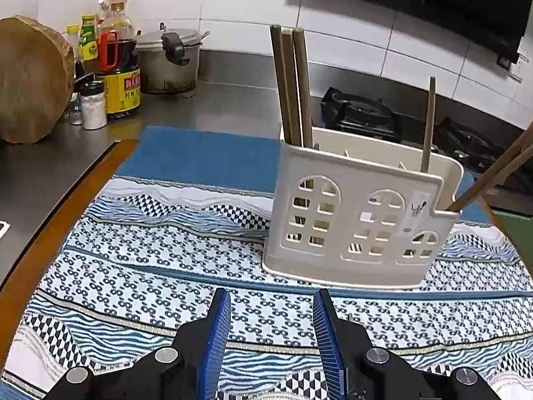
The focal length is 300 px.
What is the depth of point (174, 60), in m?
0.67
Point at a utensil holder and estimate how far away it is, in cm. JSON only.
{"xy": [357, 217], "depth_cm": 26.5}
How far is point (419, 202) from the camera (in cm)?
25.1
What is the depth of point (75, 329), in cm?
22.8
